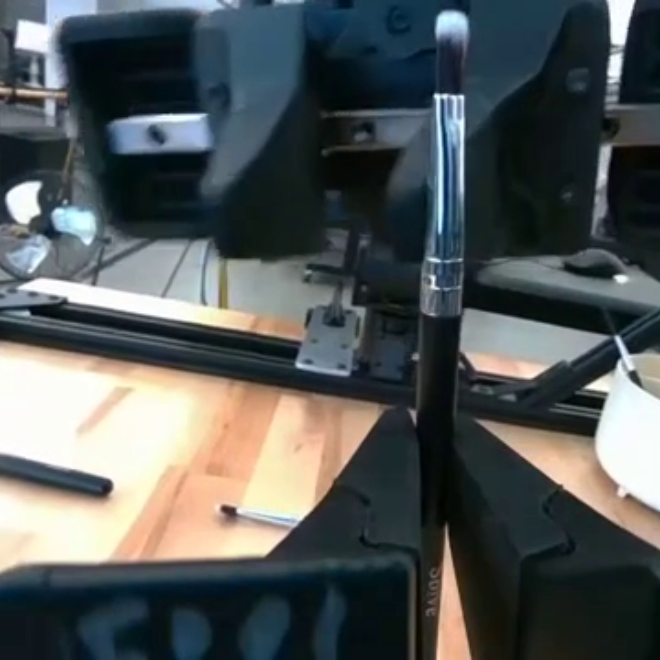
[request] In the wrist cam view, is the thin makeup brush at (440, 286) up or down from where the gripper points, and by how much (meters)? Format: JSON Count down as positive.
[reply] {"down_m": -0.032}
